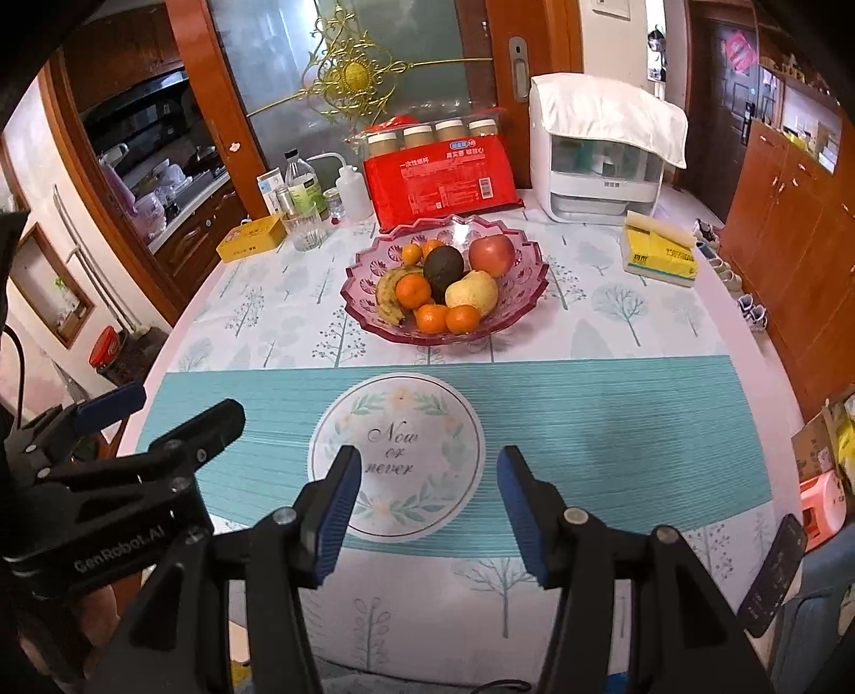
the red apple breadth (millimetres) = 64
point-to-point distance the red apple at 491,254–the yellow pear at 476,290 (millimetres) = 65
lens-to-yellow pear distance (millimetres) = 394
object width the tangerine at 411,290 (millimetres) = 46
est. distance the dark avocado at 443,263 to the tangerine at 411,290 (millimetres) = 70
